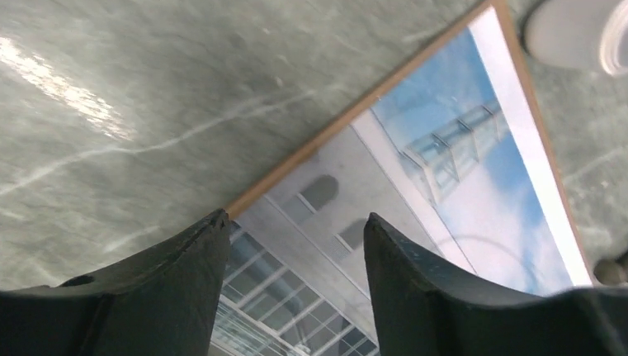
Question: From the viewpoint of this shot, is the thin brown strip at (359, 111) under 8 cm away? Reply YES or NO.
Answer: NO

